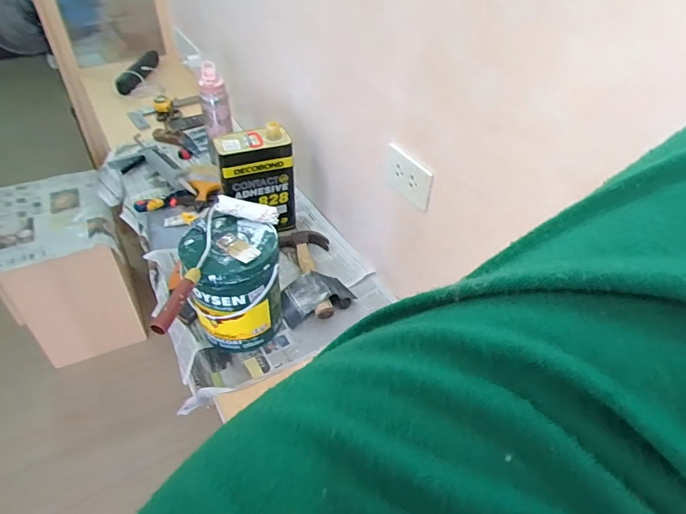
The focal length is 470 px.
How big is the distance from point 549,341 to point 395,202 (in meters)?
0.790

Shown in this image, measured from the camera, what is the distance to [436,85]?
64.9 cm

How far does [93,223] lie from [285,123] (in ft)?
2.360

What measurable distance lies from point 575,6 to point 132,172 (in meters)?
1.106

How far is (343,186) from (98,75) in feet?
3.727

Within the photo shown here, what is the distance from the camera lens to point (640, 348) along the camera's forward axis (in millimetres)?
74

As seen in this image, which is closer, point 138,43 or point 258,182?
point 258,182

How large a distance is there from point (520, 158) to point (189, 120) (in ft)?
4.022

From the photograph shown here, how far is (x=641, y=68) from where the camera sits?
0.425 meters

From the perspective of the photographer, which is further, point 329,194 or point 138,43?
point 138,43

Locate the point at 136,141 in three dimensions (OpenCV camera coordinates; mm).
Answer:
(-596, -334, 1343)

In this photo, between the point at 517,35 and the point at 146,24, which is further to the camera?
the point at 146,24

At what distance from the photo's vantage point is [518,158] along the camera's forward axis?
57.3 cm

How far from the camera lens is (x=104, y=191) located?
4.228 ft

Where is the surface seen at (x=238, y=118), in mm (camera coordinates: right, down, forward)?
(-323, -429, 1437)

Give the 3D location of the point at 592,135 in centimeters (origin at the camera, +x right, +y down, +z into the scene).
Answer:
(25.7, -12.5, 47.8)

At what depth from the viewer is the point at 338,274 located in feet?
3.365

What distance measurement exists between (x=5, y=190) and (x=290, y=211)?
3.238 feet

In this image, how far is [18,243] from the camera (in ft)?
4.305

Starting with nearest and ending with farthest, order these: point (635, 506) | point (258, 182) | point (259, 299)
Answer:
point (635, 506), point (259, 299), point (258, 182)

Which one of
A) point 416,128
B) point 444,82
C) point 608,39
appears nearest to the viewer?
point 608,39

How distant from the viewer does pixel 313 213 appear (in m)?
1.168

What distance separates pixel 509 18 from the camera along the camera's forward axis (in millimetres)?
529
